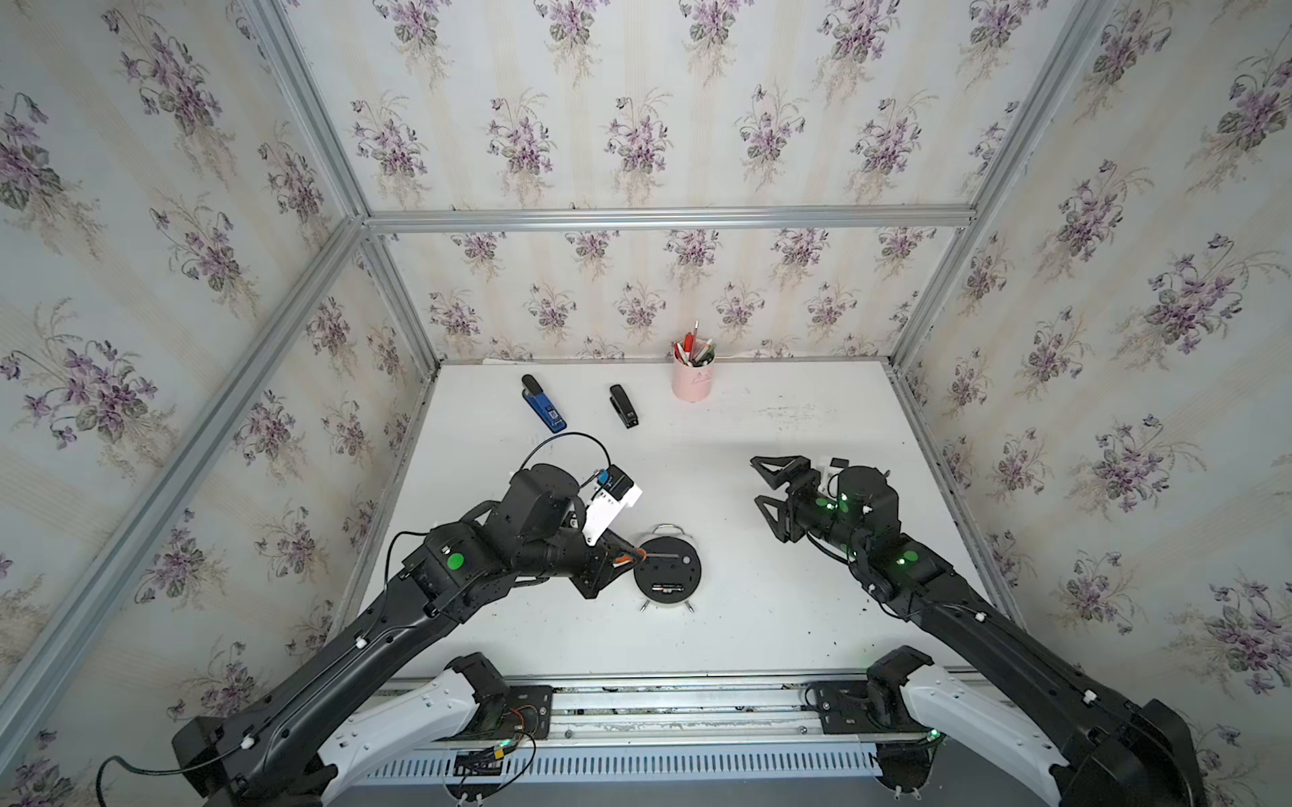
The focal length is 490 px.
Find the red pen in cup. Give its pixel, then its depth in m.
(689, 338), 1.091 m
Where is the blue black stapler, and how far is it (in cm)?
(548, 412), 108.2 cm
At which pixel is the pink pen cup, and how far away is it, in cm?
(692, 374), 108.5 cm
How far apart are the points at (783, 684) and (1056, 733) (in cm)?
40.4
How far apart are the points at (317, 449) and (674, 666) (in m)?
0.721
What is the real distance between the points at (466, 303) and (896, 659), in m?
1.070
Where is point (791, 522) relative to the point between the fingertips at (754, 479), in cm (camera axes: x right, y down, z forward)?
3.5, 5.0, -8.1
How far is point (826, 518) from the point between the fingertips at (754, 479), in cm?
14.7
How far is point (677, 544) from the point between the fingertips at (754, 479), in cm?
20.2
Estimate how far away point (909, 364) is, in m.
1.249
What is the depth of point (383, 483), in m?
1.060
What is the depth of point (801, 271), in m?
1.099
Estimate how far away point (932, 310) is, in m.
1.137
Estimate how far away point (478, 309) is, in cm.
114.5
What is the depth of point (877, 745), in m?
0.724
